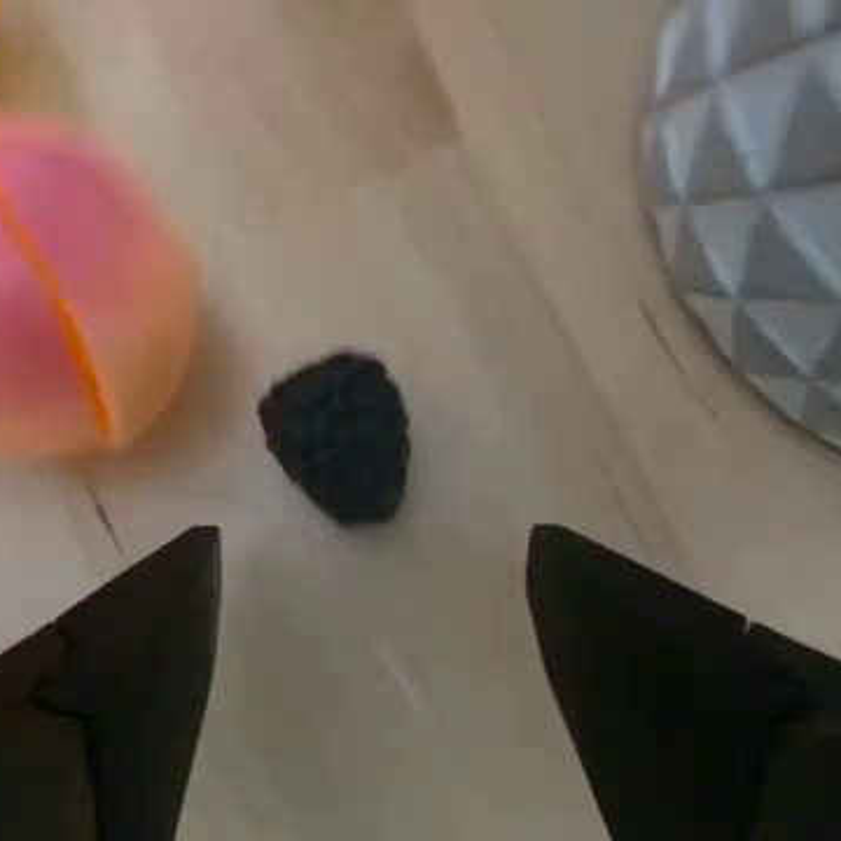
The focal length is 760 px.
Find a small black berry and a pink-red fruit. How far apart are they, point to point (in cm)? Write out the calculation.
Small black berry: at (337, 438), depth: about 11.6 cm
Pink-red fruit: at (5, 279), depth: about 10.0 cm
Offset in the image plane: about 4.9 cm
Depth offset = 11.6 - 10.0 = 1.6 cm
Straight-line distance = sqrt(offset in the image plane^2 + depth offset^2) = sqrt(4.9^2 + 1.6^2) = 5.2 cm
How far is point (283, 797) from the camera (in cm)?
12.0
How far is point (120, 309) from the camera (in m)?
0.108
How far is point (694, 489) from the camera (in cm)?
12.7
